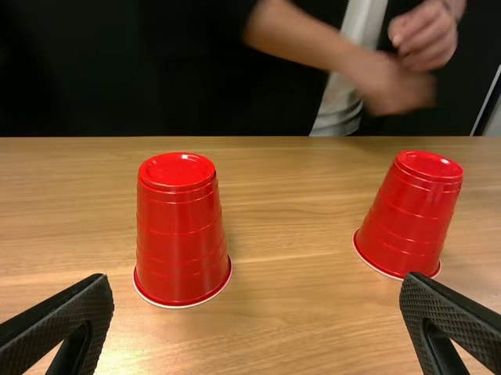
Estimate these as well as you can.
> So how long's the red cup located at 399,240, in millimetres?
Approximately 133 millimetres.
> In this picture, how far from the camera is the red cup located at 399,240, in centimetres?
Estimated at 30.2 centimetres.
